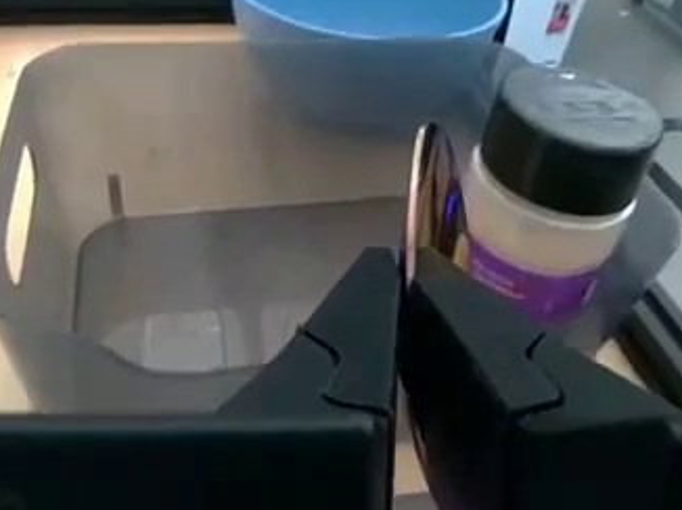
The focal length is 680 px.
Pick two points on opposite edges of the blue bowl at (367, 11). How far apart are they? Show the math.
True span ≈ 12.3 cm
Edges: (234, 16), (490, 45)
Span in pixels = √((490 − 234)² + (45 − 16)²) = 258 px
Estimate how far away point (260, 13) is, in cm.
31.2
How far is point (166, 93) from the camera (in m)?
0.277
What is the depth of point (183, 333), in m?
0.250
